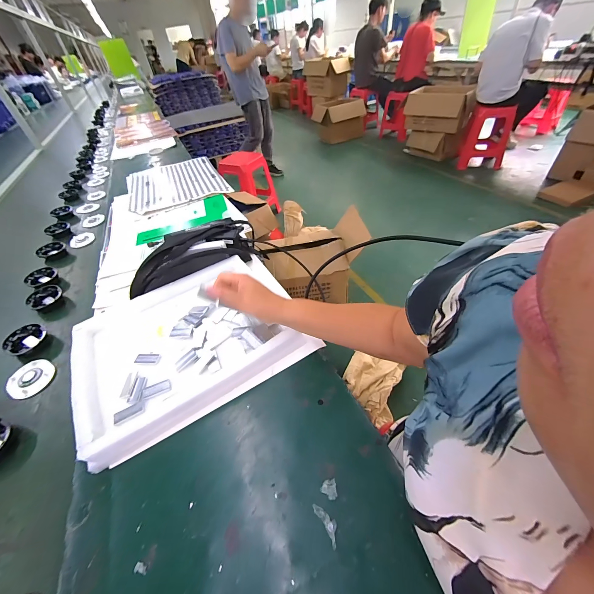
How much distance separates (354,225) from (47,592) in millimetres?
1356

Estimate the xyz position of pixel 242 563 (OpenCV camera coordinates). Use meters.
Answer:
(-0.060, 0.294, 0.291)

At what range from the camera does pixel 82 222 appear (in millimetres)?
929

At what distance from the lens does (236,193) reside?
185.9cm

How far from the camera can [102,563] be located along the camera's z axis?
0.304 metres

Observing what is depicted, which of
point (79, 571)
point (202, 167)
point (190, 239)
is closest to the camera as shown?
point (79, 571)

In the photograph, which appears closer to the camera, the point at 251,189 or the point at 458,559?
the point at 458,559

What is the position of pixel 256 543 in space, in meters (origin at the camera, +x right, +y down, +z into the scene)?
(-0.047, 0.283, 0.303)

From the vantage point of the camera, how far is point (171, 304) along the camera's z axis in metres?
0.559

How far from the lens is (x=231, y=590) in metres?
0.275

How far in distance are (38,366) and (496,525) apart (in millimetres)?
721

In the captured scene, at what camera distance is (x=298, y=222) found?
170.1 centimetres

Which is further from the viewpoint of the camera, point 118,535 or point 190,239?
point 190,239

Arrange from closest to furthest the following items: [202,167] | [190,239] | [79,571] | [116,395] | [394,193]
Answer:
[79,571] < [116,395] < [190,239] < [202,167] < [394,193]

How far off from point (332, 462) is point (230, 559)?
5.96 inches

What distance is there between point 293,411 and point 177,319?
30.4 centimetres

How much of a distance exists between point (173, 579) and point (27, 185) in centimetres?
190.5

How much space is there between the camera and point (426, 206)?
6.927 feet

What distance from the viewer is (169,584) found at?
0.934 ft

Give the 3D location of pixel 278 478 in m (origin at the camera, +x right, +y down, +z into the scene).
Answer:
(-0.024, 0.236, 0.342)

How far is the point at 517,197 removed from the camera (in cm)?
200.5

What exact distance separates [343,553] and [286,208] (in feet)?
5.380

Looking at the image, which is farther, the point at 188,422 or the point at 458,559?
the point at 188,422
